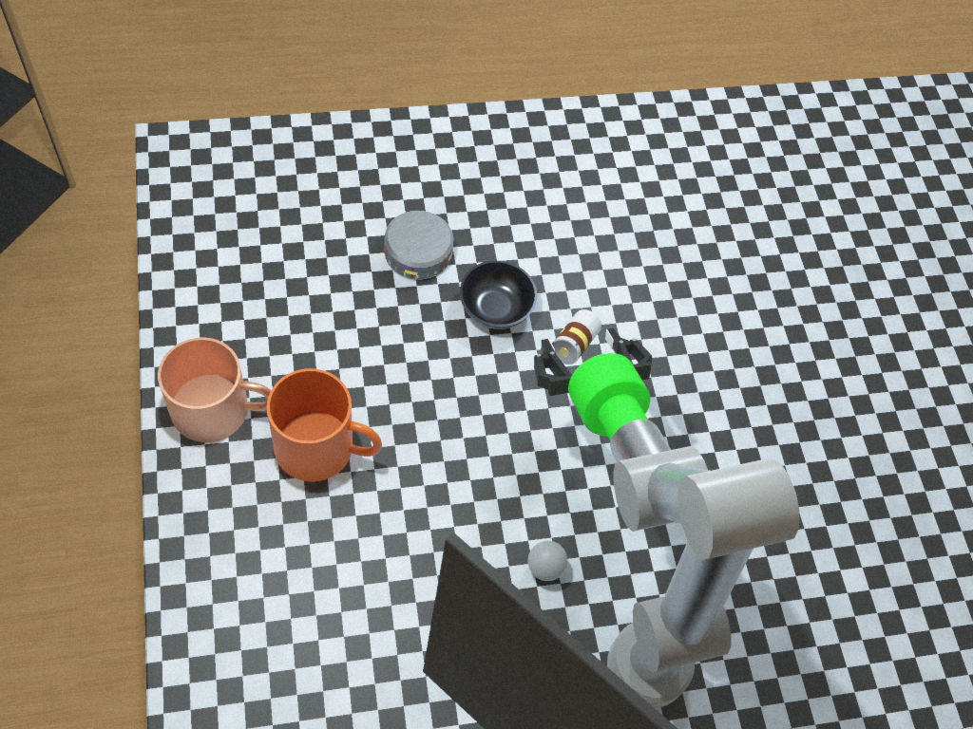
Operator: is the spot at pixel 134,423 behind the can near 418,245 depth-wise
Reply YES or NO.
Robot: YES.
Operator: For this image, is the bowl near 498,294 less than 0.9 metres away from the camera? Reply YES or NO.
Robot: NO.
Operator: I need to know: is the spot at pixel 783,488 over 1 metre from the camera? Reply YES or NO.
Robot: NO.
